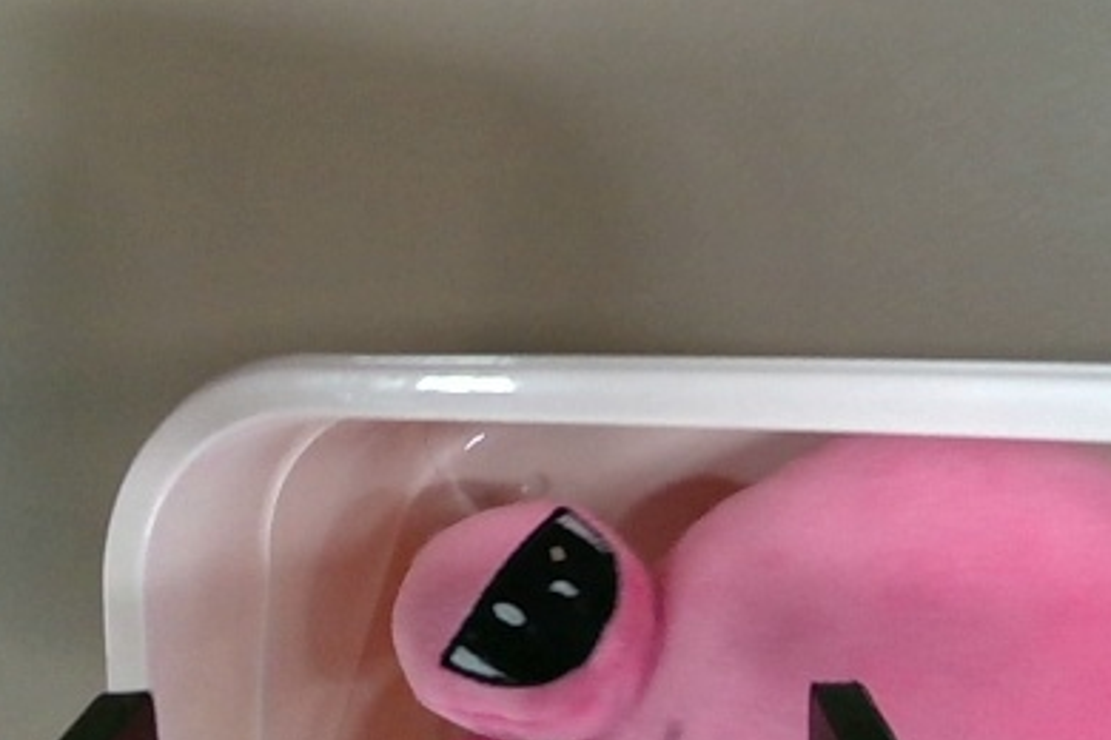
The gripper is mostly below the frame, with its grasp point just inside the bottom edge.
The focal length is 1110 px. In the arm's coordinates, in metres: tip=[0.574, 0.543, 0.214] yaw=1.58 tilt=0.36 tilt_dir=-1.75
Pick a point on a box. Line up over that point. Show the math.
Box: at (277, 508)
Going straight down, the gripper lands at: (725, 471)
Gap right in the picture ≈ -0.111 m
Gap up in the picture ≈ -0.002 m
Picture right, in the arm's axes = (cos(yaw), sin(yaw)) = (cos(1.58), sin(1.58)) = (-0.009, 1.000)
Picture up, in the arm's axes = (-sin(yaw), cos(yaw)) = (-1.000, -0.009)
Move = gap right · picture right + gap up · picture up = -0.111 · (-0.009, 1.000) + (-0.002) · (-1.000, -0.009) = (0.003, -0.111) m
Target = tip + move = (0.574, 0.543) + (0.003, -0.111) = (0.577, 0.432) m
Distance to move = √(0.003² + (-0.111)²) = 0.111 m
Lined up to begin with (within 0.02 m)? 0.111 ≥ 0.02, so no
